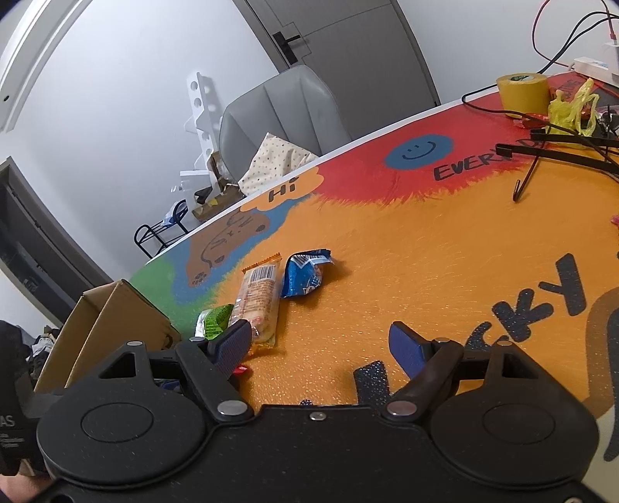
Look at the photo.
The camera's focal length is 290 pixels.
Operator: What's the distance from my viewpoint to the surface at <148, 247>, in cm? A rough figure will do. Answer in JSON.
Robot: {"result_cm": 232}
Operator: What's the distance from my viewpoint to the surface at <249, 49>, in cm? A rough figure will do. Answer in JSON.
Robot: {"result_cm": 144}
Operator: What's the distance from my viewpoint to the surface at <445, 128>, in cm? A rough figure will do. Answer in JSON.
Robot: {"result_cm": 36}
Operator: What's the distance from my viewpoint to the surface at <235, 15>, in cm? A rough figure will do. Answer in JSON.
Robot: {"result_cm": 127}
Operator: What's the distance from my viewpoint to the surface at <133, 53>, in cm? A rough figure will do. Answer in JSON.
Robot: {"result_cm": 131}
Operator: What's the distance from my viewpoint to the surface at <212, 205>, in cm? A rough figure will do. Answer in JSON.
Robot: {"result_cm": 176}
